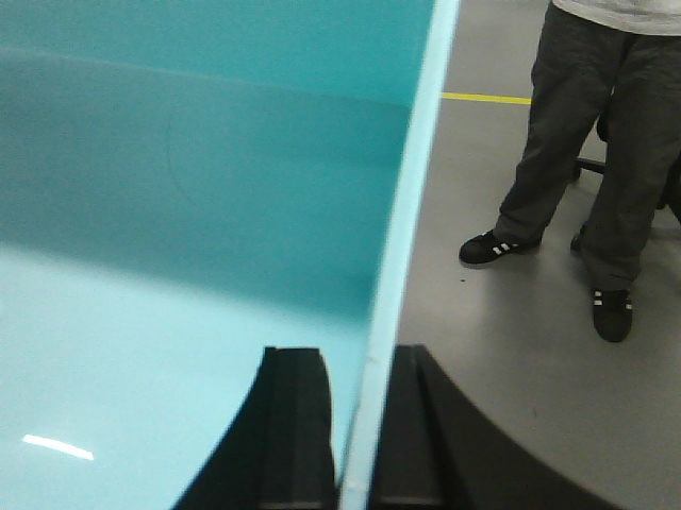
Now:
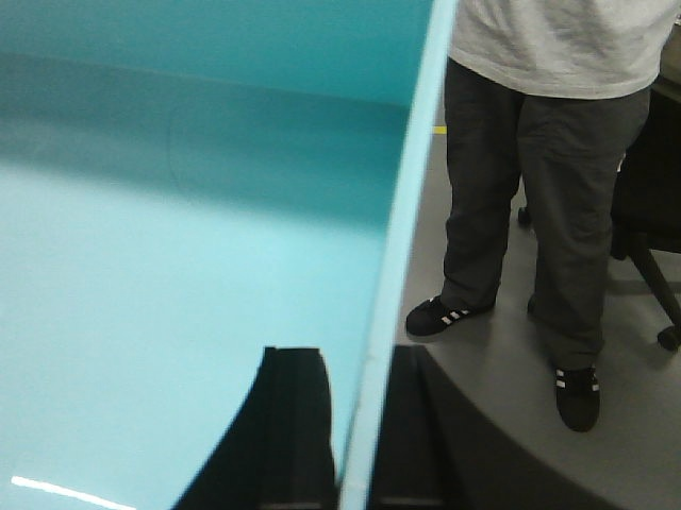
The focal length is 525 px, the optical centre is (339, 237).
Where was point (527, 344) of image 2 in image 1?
[570, 275]
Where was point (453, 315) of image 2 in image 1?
[504, 246]
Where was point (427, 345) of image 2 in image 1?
[474, 272]
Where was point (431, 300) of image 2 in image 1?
[483, 234]
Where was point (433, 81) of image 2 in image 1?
moved
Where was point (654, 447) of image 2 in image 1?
out of view
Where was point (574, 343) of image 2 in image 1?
[617, 270]
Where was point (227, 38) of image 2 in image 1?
out of view
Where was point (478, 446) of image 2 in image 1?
on the gripper
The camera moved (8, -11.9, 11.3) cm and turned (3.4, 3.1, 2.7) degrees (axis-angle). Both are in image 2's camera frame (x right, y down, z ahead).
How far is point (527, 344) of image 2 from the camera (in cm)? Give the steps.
Same point in image 1: (570, 275)
Lens distortion: small
With the camera's turn undone = (570, 275) rotated by (-3.4, -3.1, -2.7) degrees = (540, 295)
Shift in y = 295 − 344 = -49 px
Pixels from centre = 295 − 237 = 58 px
Depth = (focal length × move down − pixels from centre × move ahead) ÷ shift = (525 × (-11.9) − 58 × 11.3) ÷ (-49) = (-6247.5 − 655.4) ÷ (-49) = -6902.9 ÷ (-49) = 140.9 cm
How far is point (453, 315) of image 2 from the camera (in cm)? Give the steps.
Same point in image 1: (504, 246)
Lens distortion: small
With the camera's turn undone = (504, 246) rotated by (-3.4, -3.1, -2.7) degrees = (475, 270)
Shift in y = 270 − 315 = -45 px
Pixels from centre = 270 − 237 = 33 px
Depth = (focal length × move down − pixels from centre × move ahead) ÷ shift = (525 × (-11.9) − 33 × 11.3) ÷ (-45) = (-6247.5 − 372.9) ÷ (-45) = -6620.4 ÷ (-45) = 147.1 cm
